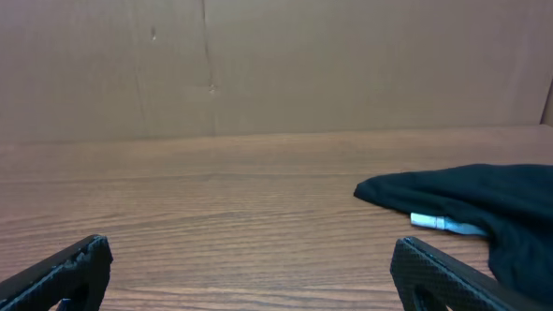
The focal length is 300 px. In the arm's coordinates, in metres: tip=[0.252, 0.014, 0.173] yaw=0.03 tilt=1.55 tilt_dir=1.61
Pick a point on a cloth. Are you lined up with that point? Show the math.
Cloth: pixel (495, 198)
Going straight down, the gripper lands: below the picture
Error right in the picture ≈ 0.264 m
Error up in the picture ≈ 0.208 m
Picture right, in the arm's axes = (cos(yaw), sin(yaw)) = (cos(0.03), sin(0.03)) = (1.000, 0.030)
Picture up, in the arm's axes = (-sin(yaw), cos(yaw)) = (-0.030, 1.000)
Move = error right × picture right + error up × picture up = 0.264 × (1.000, 0.030) + 0.208 × (-0.030, 1.000) = (0.258, 0.216) m
Target = tip + move = (0.252, 0.014) + (0.258, 0.216) = (0.510, 0.230) m
Distance to move = √(0.258² + 0.216²) = 0.336 m
Lined up (within 0.02 m)? 0.336 ≥ 0.02, so no
